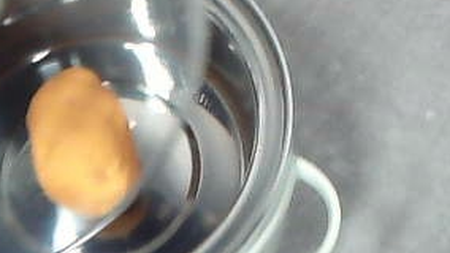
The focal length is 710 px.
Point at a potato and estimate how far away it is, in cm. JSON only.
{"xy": [81, 143], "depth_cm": 40.5}
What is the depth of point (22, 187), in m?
0.456
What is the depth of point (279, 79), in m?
0.374
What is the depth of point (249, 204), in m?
0.355
